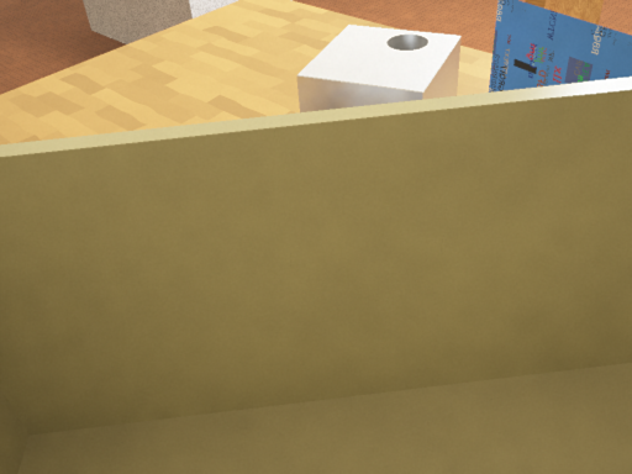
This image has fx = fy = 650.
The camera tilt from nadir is 51°.
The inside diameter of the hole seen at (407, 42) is 2.7 cm.
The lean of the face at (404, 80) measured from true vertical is 90°.
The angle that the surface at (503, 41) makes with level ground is 90°.
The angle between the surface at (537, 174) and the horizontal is 90°.
